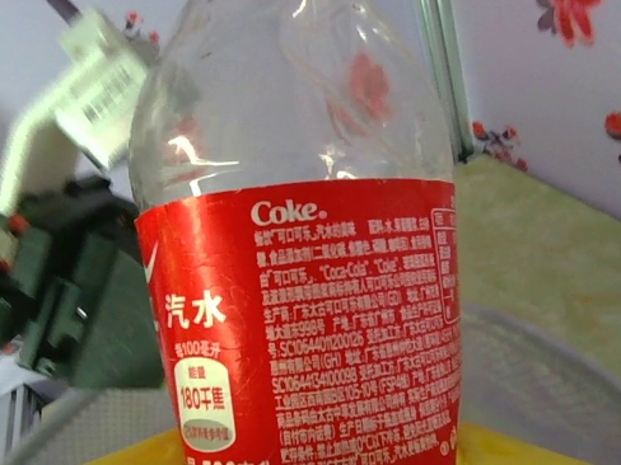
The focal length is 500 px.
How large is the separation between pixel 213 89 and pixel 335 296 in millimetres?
36

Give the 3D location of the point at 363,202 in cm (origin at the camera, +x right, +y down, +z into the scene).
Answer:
(0.7, -0.4, 6.9)

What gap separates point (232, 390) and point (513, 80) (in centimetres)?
63.9

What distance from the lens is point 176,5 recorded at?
0.560m

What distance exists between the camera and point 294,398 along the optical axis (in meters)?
0.065

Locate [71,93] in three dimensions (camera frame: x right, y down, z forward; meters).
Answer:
(-0.076, -0.044, 0.159)

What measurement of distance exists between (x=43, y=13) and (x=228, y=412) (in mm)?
576

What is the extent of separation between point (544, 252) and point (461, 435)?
1.695ft

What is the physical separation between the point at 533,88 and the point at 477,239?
189mm

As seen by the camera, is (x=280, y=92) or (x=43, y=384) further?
(x=43, y=384)

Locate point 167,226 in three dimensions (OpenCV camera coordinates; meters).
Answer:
(-0.020, -0.001, 0.071)

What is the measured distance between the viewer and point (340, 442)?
66 mm

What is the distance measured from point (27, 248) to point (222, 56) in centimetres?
11.0

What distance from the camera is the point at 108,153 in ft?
0.547

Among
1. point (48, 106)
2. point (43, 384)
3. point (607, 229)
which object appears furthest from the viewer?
point (43, 384)

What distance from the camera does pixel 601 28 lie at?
1.537 feet

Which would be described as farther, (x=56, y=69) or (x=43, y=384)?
(x=43, y=384)

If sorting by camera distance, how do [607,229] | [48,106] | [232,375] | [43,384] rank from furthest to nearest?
[43,384], [607,229], [48,106], [232,375]

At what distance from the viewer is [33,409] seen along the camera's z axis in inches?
25.86

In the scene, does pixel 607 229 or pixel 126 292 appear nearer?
pixel 126 292

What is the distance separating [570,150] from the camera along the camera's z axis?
579 mm

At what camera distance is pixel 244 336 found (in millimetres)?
66

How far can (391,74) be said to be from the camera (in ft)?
0.261
